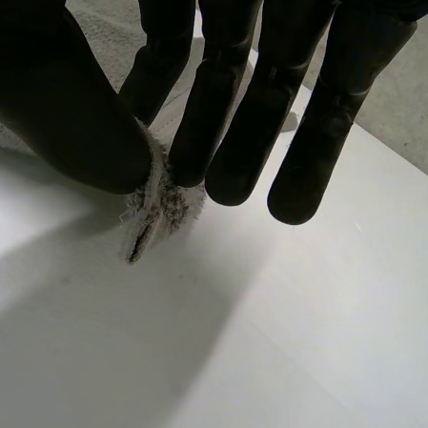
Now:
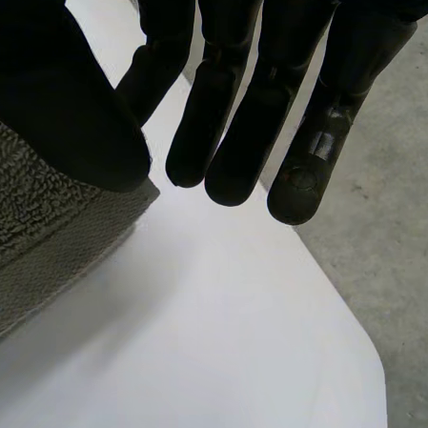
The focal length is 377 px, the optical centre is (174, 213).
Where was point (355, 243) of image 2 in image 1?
out of view
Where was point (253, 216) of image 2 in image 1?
[369, 155]
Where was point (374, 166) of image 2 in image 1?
out of view
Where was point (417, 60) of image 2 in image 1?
out of view
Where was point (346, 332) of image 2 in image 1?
out of view
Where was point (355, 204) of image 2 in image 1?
out of view
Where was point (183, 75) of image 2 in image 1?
hidden
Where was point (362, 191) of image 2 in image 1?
out of view
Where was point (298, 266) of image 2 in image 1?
[425, 189]
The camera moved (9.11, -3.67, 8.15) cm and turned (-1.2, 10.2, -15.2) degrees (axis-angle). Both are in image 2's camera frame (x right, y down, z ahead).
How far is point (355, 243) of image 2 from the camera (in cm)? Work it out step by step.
Same point in image 1: out of view, so can't triangulate
Estimated depth ≈ 54.2 cm
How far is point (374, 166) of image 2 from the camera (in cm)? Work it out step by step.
Same point in image 1: out of view, so can't triangulate
Estimated depth ≈ 50.6 cm
